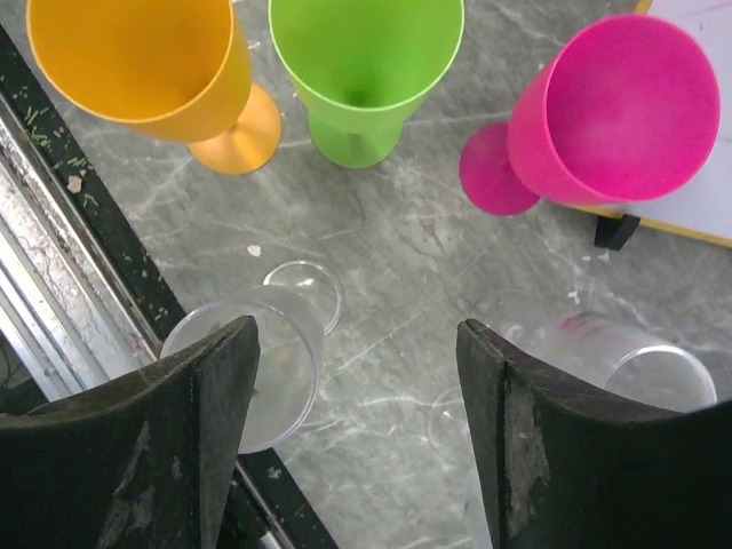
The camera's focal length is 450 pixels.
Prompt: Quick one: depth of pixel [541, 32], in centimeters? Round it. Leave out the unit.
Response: 36

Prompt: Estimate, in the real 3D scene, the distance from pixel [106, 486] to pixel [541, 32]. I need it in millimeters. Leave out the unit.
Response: 408

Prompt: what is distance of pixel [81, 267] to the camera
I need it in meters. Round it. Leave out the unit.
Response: 0.35

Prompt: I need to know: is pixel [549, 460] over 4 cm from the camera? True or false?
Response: True

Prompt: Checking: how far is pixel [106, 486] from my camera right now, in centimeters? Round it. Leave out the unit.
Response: 6

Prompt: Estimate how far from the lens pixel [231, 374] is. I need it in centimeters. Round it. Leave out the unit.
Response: 12

